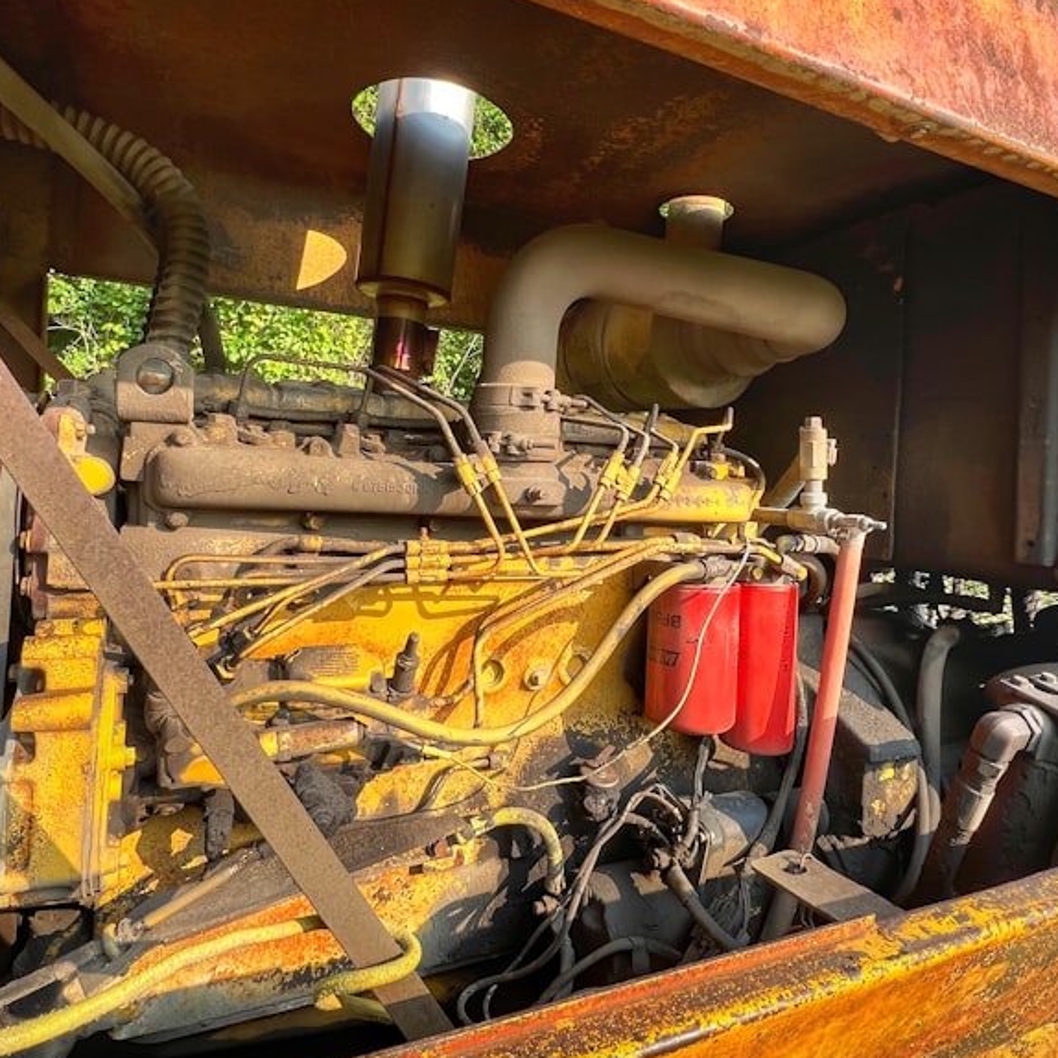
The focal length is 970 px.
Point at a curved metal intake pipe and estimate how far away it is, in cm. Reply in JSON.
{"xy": [651, 281], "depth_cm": 128.3}
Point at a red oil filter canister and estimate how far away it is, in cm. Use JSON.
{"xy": [765, 670], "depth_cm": 111.3}
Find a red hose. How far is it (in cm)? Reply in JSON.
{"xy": [828, 693], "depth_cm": 108.8}
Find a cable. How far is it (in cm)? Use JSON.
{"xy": [480, 734], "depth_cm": 91.6}
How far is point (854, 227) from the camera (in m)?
1.55
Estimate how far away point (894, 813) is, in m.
1.18
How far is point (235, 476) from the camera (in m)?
0.88
